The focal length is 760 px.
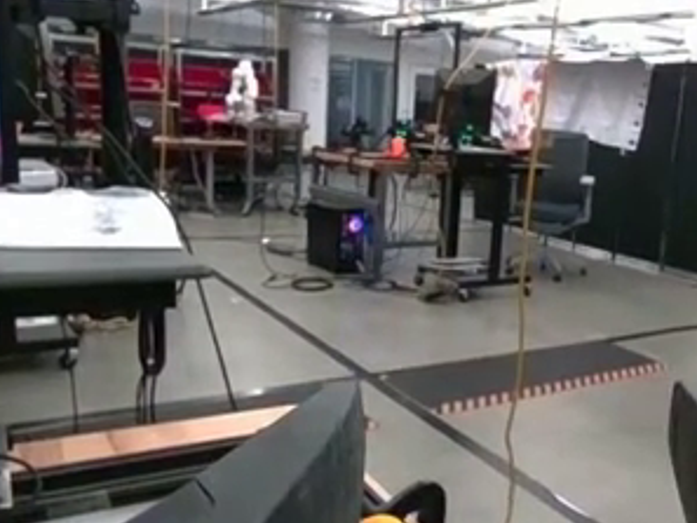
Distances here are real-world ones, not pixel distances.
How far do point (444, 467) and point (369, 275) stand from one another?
255.7 cm

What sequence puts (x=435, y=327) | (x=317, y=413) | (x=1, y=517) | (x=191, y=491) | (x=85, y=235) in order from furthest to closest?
(x=435, y=327)
(x=85, y=235)
(x=1, y=517)
(x=317, y=413)
(x=191, y=491)

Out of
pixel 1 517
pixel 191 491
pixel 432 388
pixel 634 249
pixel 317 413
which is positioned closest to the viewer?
pixel 191 491

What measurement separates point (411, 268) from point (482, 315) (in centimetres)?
89.3

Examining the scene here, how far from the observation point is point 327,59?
5.84m

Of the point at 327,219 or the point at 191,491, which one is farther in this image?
the point at 327,219

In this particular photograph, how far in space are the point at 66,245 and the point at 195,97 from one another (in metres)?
4.79

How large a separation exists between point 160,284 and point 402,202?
15.371ft

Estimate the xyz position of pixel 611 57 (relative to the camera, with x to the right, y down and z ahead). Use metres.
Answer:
(1.932, -1.496, 5.458)

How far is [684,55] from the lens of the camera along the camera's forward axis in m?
5.24

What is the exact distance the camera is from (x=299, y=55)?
5.82 metres

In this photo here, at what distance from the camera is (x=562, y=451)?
272.9 cm

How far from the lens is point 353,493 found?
0.10 meters

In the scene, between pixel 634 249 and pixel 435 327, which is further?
pixel 634 249

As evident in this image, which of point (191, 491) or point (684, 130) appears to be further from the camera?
point (684, 130)

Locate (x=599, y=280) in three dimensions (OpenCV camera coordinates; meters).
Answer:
(1.803, 0.135, 5.301)

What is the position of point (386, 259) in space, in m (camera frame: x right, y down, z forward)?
(0.277, -0.012, 5.305)

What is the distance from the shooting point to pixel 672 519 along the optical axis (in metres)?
2.32

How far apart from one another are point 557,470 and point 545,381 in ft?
2.84

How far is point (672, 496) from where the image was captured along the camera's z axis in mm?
2475

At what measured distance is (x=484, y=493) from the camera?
7.932ft

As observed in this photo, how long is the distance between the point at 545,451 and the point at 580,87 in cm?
354.8

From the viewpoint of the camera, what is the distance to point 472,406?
3.12 m
